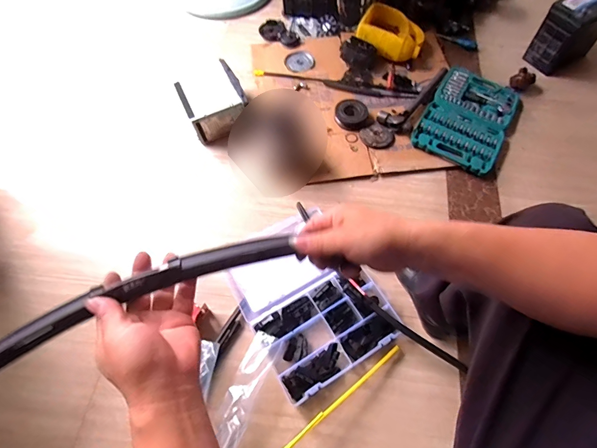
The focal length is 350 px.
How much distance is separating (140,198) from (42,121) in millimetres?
527

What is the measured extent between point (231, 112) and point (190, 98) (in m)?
0.128

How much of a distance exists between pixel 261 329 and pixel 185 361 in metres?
0.481

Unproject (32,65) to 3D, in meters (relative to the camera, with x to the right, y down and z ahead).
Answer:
(-1.016, -0.608, 1.434)

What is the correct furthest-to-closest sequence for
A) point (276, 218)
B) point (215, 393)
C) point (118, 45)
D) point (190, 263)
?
point (118, 45) → point (276, 218) → point (215, 393) → point (190, 263)

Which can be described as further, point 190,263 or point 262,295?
point 262,295

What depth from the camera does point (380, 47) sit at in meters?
1.195

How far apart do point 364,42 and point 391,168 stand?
1.558 ft

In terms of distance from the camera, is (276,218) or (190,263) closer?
(190,263)

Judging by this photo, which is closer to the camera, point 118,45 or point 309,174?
point 309,174

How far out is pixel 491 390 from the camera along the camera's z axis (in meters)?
0.413

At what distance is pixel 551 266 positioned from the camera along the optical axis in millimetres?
309

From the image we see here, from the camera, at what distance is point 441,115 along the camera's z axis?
1.098 metres

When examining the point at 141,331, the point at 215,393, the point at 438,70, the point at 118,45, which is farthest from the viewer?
the point at 118,45

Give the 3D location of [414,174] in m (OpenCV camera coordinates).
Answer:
(0.347, -0.148, 1.026)

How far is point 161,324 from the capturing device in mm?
369

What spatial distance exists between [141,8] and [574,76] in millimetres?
1770

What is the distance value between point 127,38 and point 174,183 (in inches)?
31.75

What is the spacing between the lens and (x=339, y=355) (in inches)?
31.43

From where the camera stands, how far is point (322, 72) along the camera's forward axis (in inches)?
48.34

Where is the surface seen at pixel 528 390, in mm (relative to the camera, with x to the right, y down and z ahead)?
(270, 195, 395)

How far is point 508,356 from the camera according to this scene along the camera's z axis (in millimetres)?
410

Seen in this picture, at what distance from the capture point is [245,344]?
82.6cm
